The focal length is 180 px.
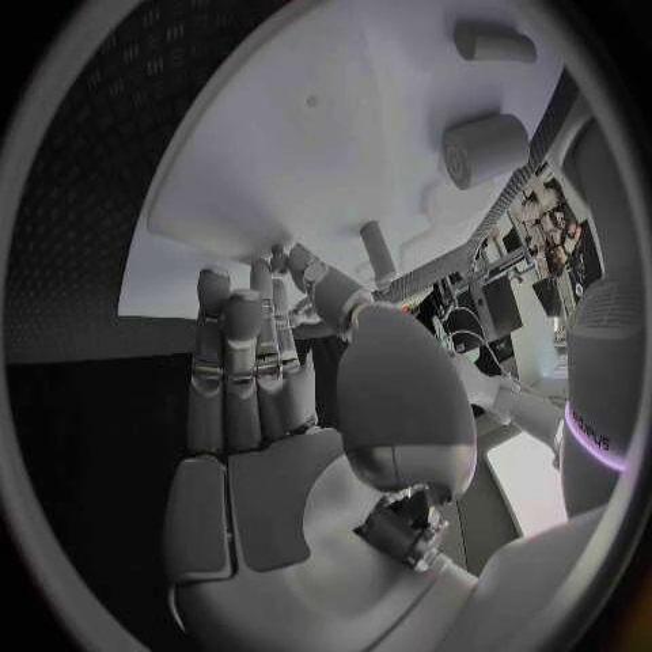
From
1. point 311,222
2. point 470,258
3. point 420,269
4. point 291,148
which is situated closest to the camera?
point 291,148

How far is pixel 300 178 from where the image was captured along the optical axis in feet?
0.25

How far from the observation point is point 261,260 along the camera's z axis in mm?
114

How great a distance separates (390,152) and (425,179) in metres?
0.05

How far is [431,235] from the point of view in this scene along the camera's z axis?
20.1cm

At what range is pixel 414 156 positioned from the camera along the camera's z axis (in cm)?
9.1

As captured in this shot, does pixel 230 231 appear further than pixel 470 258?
No

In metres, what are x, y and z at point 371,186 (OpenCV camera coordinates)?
(0.032, -0.069, 0.099)

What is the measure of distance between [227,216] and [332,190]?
0.06 m

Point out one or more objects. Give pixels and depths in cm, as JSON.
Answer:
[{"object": "peg", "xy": [381, 250], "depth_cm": 12.5}, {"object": "board", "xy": [314, 151], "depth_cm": 6.7}]

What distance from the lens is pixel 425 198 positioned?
5.39 inches

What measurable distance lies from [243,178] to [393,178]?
0.10 metres

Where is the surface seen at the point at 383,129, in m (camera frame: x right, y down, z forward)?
(0.031, -0.078, 0.068)

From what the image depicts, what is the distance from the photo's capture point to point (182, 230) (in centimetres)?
7.2

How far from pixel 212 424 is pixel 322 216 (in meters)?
0.11

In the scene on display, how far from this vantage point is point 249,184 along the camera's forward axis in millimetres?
69

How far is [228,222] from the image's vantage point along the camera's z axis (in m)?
0.08

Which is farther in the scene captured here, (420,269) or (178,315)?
(420,269)
